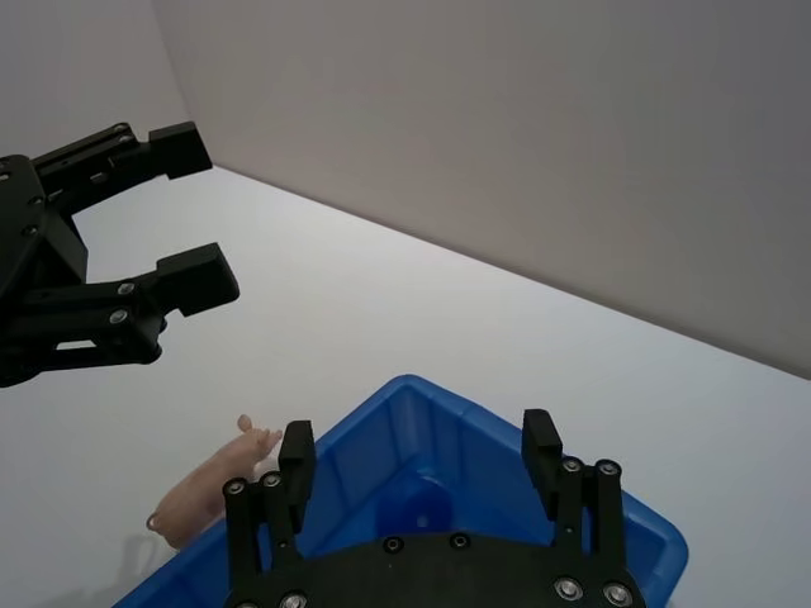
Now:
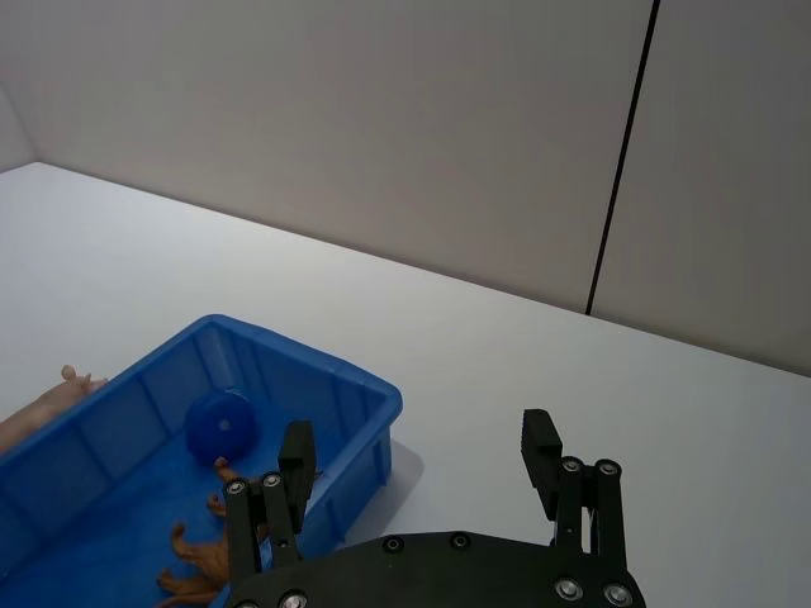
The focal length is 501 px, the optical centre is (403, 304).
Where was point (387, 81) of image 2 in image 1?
[626, 92]
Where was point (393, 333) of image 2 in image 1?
[605, 406]
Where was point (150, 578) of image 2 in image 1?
out of view
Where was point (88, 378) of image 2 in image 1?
[266, 432]
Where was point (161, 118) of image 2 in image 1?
[334, 126]
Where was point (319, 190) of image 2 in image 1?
[508, 214]
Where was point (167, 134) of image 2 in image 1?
[339, 143]
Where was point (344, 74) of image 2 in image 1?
[566, 81]
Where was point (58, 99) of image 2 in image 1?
[234, 104]
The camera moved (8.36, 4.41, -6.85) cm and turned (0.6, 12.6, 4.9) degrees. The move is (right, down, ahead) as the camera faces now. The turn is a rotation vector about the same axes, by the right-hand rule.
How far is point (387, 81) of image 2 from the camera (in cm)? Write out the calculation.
In image 1: (626, 92)
Lens distortion: small
Without the rotation = (626, 92) rotated by (-0.6, -12.6, -4.9) degrees = (487, 99)
Shift in x = 487 - 387 = 100 px
Pixels from centre = 487 - 403 = 84 px
Depth = (focal length * move right - pixels from centre * move ahead) / shift = (501 * 8.36 - 84 * (-6.85)) / 100 = (4188.36 - (-575.4)) / 100 = 4763.76 / 100 = 47.6 cm
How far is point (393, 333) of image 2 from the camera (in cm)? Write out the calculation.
In image 1: (605, 406)
Lens distortion: small
Without the rotation = (605, 406) rotated by (-0.6, -12.6, -4.9) degrees = (493, 393)
Shift in x = 493 - 393 = 100 px
Pixels from centre = 493 - 403 = 90 px
Depth = (focal length * move right - pixels from centre * move ahead) / shift = (501 * 8.36 - 90 * (-6.85)) / 100 = (4188.36 - (-616.5)) / 100 = 4804.86 / 100 = 48.0 cm
